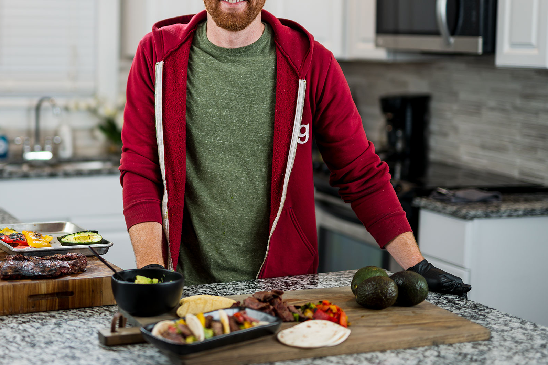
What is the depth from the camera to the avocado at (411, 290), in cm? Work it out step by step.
Opposite edges: (389, 277), (424, 277)
Real span across the line of sight ≈ 6.7 cm
Span in the image = 424 - 389 = 35 px
Focal length ≈ 720 px
Distance from the camera = focal length * real span / span in the image = 720 * 6.7 / 35 = 137.8 cm
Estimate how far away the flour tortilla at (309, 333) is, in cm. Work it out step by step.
Opposite edges: (276, 334), (349, 334)
Real span across the line of sight ≈ 12.4 cm
Span in the image = 349 - 276 = 73 px
Distance from the camera = focal length * real span / span in the image = 720 * 12.4 / 73 = 122.3 cm
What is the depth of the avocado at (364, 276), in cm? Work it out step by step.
Opposite edges: (351, 289), (386, 270)
Real span across the line of sight ≈ 7.8 cm
Span in the image = sqrt((386 - 351)^2 + (289 - 270)^2) = 40 px
Distance from the camera = focal length * real span / span in the image = 720 * 7.8 / 40 = 140.4 cm
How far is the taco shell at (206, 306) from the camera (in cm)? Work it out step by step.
Opposite edges: (176, 313), (236, 301)
Real span across the line of sight ≈ 11.2 cm
Span in the image = sqrt((236 - 176)^2 + (313 - 301)^2) = 61 px
Distance from the camera = focal length * real span / span in the image = 720 * 11.2 / 61 = 132.2 cm
